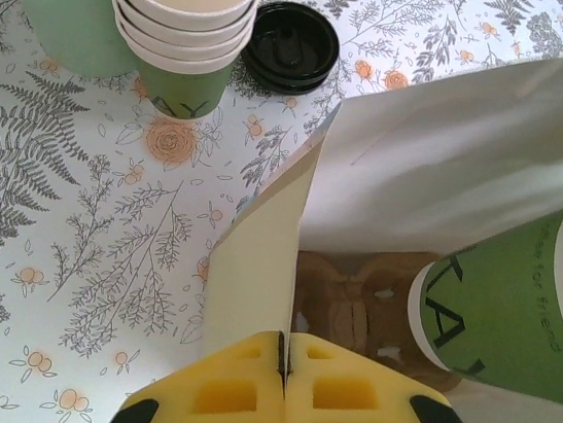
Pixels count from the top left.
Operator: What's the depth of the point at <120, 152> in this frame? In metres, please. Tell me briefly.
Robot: The point at <120, 152> sits 0.337 metres from the camera.
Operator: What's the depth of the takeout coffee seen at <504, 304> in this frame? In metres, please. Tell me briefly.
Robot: The takeout coffee seen at <504, 304> sits 0.145 metres from the camera.
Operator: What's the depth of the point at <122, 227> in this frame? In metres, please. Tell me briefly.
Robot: The point at <122, 227> sits 0.323 metres from the camera.
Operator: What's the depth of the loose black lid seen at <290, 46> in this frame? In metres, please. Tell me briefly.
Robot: The loose black lid seen at <290, 46> sits 0.381 metres from the camera.
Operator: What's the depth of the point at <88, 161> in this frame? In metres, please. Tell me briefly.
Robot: The point at <88, 161> sits 0.329 metres from the camera.
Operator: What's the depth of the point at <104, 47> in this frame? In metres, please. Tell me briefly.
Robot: The point at <104, 47> sits 0.311 metres from the camera.
